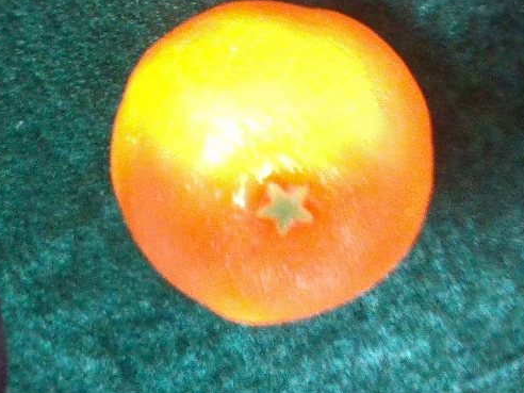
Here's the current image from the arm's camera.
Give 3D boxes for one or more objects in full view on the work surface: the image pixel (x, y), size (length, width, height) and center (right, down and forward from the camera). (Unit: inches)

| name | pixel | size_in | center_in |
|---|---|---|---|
| orange fruit | [272, 161] | [2.7, 2.6, 2.3] | [0.0, -0.5, 6.1] |

